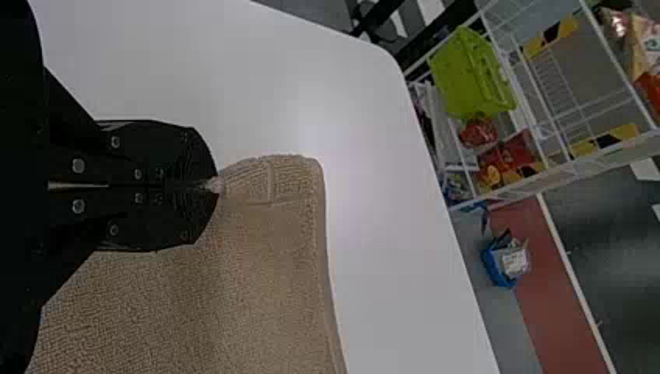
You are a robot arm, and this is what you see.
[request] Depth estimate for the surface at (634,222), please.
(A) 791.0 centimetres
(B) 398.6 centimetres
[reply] B
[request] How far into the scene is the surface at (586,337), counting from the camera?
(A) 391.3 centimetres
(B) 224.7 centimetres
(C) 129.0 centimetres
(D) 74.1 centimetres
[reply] B
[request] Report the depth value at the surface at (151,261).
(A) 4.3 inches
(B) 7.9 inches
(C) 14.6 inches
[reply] B
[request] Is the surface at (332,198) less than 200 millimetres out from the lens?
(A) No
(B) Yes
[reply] A
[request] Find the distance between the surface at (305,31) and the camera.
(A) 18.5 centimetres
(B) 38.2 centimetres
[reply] B
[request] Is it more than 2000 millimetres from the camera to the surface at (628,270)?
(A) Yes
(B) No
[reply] A
